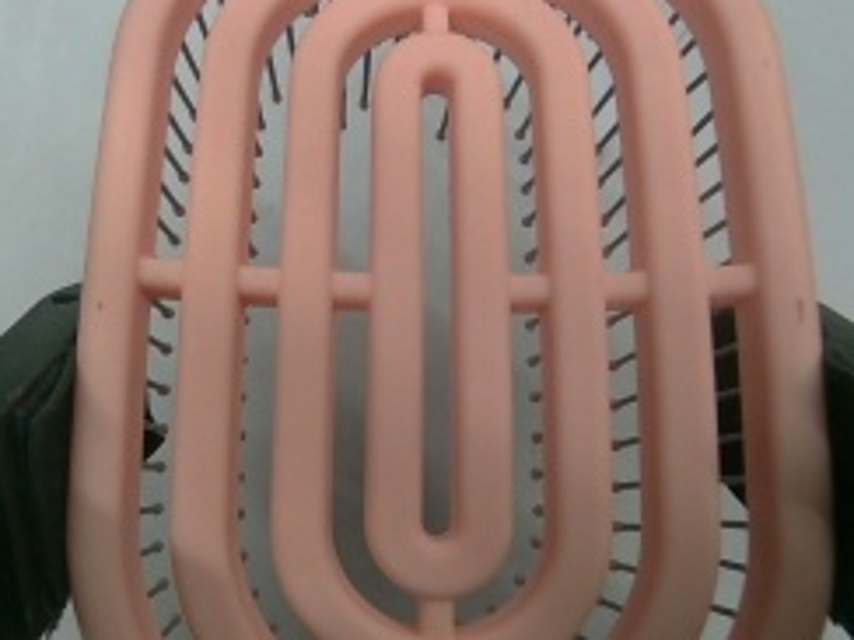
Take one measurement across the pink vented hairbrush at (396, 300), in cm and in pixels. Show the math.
True size ≈ 6.7 cm
Edges: (82, 300), (813, 300)
Size in the image = 813 − 82 = 731 px
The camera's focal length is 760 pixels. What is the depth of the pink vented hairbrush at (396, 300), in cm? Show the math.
Distance from the camera = focal length × true size ÷ size in the image = 760 × 6.7 ÷ 731 = 7.0 cm
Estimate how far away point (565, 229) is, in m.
0.073
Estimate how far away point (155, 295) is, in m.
0.071
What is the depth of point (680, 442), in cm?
6.6
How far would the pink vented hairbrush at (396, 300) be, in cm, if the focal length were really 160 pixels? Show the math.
Distance from the camera = focal length × true size ÷ size in the image = 160 × 6.7 ÷ 731 = 1.5 cm
